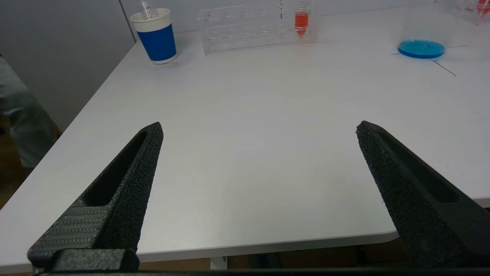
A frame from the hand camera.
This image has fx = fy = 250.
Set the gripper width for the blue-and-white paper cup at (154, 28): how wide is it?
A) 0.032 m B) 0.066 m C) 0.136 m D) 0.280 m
B)

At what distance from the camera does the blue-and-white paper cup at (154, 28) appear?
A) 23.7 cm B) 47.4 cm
B)

